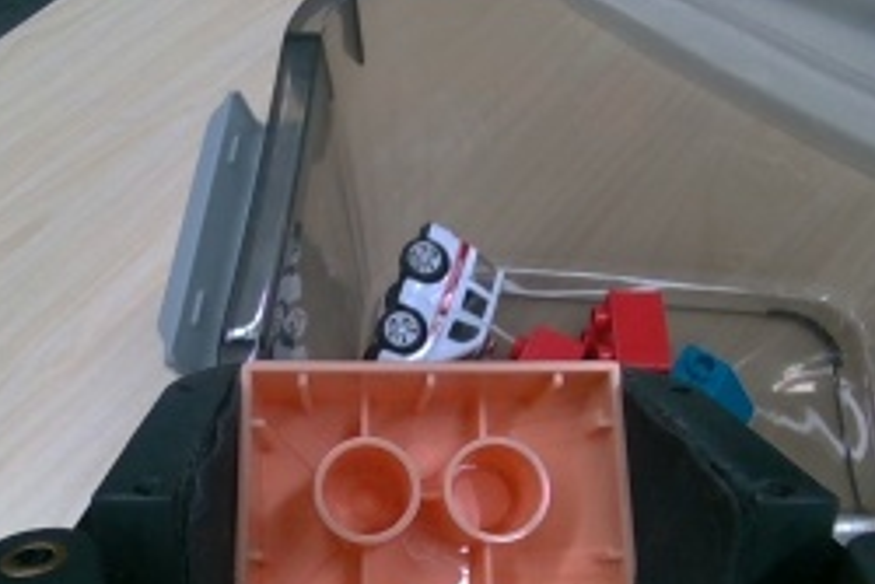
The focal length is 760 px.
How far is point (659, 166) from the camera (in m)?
0.34
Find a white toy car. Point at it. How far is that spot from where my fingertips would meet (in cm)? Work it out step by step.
Where the fingertips would meet: at (425, 439), depth ~ 11.4 cm
White toy car: at (435, 295), depth ~ 26.5 cm
Forward = object depth - fingertip depth = 26.5 - 11.4 = 15.1 cm
Right of the fingertips ~ 1.7 cm
Down from the fingertips ~ -4.0 cm
Total distance = sqrt(forward**2 + right**2 + down**2) = sqrt(15.1**2 + 1.7**2 + (-4.0)**2) = 15.7 cm
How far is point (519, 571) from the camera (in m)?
0.09
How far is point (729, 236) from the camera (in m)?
0.32
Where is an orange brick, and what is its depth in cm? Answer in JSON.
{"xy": [428, 491], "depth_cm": 9.4}
